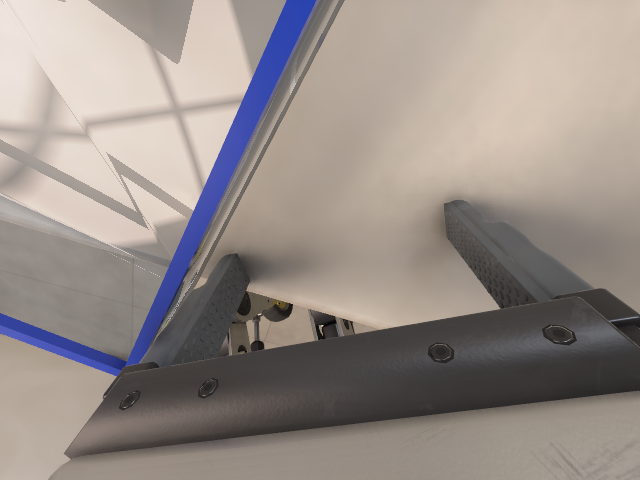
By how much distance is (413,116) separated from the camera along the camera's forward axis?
0.121m

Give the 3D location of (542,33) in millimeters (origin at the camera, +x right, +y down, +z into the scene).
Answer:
(83, -77, 106)

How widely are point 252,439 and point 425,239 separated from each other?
0.410 ft

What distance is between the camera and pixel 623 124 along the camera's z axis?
0.391 feet

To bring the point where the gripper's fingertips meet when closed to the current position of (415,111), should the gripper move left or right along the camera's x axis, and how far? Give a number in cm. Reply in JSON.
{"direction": "right", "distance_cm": 3.1}

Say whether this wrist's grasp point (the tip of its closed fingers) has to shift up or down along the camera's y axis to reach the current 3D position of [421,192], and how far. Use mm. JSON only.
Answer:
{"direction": "up", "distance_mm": 26}

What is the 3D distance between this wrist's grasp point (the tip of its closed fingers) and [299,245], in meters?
0.021

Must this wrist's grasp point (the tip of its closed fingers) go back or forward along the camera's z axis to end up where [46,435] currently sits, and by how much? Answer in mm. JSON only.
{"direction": "forward", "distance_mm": 925}

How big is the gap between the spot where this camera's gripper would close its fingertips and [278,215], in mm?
36

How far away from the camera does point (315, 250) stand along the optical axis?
0.155 meters

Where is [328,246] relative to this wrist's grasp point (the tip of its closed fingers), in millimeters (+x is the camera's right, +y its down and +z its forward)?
(-5, 1, 1)

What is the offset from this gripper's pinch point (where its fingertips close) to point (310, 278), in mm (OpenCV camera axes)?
(-15, 20, 12)

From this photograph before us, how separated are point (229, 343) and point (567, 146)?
0.601 metres

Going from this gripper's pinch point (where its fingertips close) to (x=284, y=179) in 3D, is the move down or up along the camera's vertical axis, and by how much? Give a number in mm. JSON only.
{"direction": "up", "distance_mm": 32}

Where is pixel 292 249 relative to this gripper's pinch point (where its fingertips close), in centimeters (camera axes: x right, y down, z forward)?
(-2.5, 0.2, 0.3)

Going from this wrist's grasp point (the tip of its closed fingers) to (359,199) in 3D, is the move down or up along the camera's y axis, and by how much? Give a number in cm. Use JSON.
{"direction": "up", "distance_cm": 2.3}

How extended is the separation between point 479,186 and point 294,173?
0.290ft

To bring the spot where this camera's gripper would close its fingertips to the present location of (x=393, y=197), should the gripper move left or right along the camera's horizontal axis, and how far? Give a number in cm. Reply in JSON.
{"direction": "right", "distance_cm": 2.6}

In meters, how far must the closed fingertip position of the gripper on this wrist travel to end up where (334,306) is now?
0.044

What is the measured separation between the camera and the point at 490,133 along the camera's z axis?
0.403 feet
